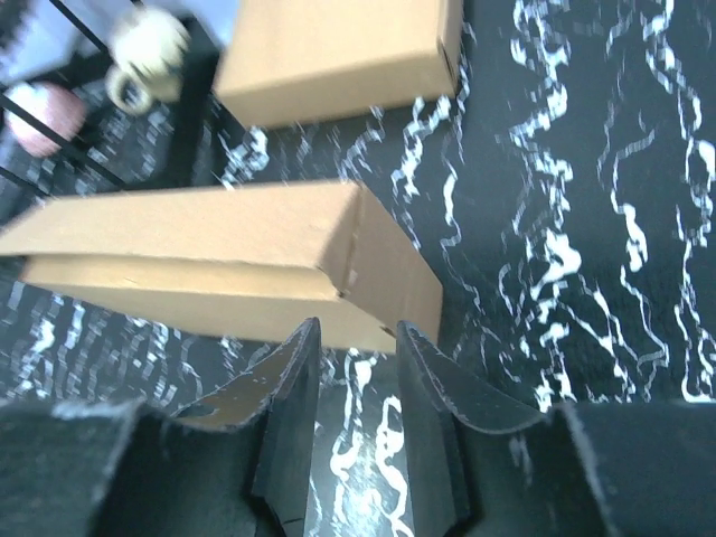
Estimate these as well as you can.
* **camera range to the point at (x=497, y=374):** 0.336 metres
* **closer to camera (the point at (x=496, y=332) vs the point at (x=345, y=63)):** the point at (x=496, y=332)
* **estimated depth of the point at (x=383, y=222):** 0.241 metres
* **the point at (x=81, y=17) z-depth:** 0.608 metres
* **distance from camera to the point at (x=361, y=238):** 0.217 metres
